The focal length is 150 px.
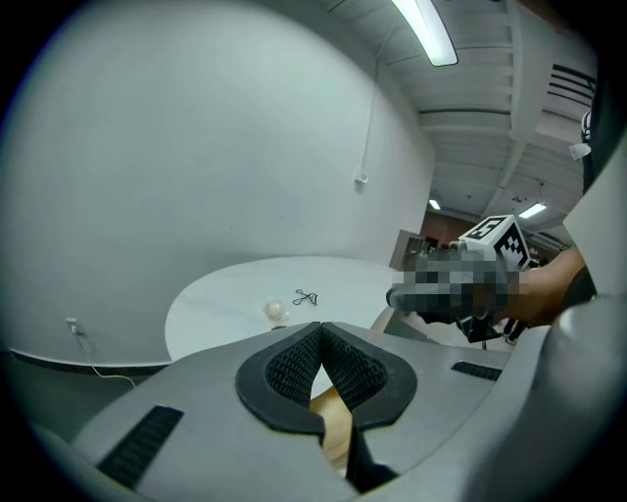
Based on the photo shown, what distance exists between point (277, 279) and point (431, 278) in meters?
0.517

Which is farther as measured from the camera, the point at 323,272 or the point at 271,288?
the point at 323,272

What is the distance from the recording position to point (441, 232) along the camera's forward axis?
169.94 inches

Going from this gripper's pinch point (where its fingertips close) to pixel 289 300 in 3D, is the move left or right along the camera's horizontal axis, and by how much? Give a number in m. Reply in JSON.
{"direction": "left", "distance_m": 0.093}

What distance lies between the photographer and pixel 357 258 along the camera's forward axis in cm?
126.1

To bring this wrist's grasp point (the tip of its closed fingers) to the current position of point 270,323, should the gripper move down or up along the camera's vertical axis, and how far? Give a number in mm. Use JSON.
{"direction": "down", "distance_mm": 132}

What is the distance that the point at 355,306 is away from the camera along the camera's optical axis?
1.623 ft

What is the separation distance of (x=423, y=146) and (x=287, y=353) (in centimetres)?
248.1

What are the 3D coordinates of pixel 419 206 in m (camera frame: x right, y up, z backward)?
(1.516, 0.656, -1.858)

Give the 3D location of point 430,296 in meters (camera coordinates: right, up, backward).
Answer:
(0.132, -0.052, -0.142)

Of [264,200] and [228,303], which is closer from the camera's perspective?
[228,303]

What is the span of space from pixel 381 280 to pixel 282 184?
28.52 inches

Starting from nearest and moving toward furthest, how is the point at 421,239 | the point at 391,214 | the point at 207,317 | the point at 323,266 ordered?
the point at 207,317
the point at 323,266
the point at 391,214
the point at 421,239

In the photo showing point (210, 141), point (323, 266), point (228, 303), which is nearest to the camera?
point (228, 303)

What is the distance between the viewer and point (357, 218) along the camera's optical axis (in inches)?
42.88

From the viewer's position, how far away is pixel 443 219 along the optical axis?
4.220 metres

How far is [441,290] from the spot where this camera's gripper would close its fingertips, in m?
0.137

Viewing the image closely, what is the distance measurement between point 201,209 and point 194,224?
2.67 inches

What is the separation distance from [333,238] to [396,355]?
3.180 feet

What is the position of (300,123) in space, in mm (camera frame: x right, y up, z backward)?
(-78, 648, -609)

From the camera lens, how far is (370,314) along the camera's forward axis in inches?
18.16

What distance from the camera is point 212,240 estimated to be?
57.6cm

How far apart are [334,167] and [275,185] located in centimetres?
39.2

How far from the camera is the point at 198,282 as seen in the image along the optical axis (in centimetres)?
41.8

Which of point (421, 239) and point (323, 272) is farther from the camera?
point (421, 239)

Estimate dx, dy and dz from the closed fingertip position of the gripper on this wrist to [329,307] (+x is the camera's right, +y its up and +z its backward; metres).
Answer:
(0.038, -0.131, -0.358)

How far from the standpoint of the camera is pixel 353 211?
3.416 feet
